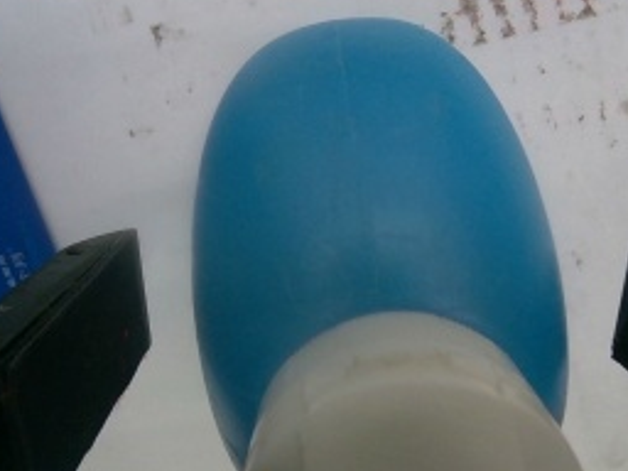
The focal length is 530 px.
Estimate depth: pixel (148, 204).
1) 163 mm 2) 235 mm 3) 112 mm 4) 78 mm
2
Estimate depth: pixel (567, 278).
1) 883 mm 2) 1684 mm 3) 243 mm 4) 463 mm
3
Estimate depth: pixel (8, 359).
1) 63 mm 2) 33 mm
1
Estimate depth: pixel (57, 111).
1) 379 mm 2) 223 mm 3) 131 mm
2
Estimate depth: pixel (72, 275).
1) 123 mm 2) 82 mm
2
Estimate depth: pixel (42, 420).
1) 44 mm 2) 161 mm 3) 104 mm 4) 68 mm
4
